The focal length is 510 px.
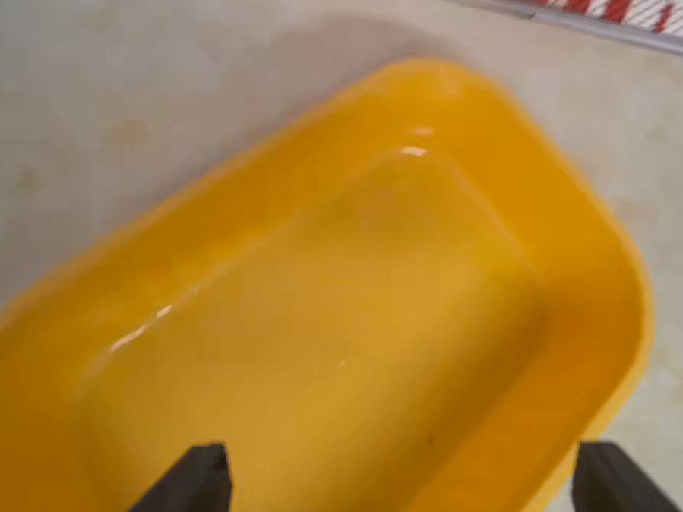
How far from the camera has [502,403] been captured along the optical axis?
0.250m

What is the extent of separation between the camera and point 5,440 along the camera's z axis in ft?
0.650

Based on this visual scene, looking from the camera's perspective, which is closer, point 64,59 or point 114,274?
point 114,274

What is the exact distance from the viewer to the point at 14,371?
200 mm

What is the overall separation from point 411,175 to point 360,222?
0.039 m

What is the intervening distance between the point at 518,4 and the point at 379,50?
0.394 ft

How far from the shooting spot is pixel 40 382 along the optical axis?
218 millimetres

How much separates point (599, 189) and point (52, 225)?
0.294 m

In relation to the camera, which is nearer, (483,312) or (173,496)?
(173,496)

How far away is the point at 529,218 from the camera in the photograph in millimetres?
258

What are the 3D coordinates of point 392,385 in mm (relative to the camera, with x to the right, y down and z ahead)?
(26, 55, 249)

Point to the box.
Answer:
[373,298]

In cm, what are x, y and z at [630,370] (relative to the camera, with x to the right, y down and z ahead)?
(11.5, 4.2, 19.8)

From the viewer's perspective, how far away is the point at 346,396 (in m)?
0.245

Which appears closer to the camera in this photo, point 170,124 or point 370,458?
point 370,458

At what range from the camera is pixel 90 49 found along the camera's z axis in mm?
279

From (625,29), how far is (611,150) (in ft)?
0.337

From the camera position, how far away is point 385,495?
0.237 meters
